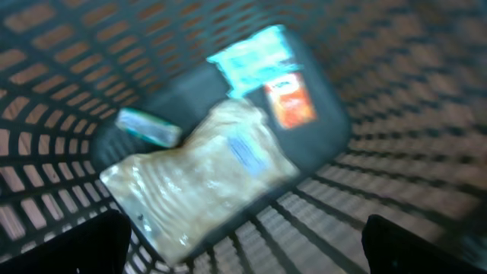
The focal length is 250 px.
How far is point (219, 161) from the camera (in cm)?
32.9
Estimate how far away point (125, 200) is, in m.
0.31
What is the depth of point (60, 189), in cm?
25.0
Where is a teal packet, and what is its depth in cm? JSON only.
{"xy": [142, 125], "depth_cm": 30.5}
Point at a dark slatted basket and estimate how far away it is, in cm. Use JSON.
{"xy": [93, 53], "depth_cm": 21.8}
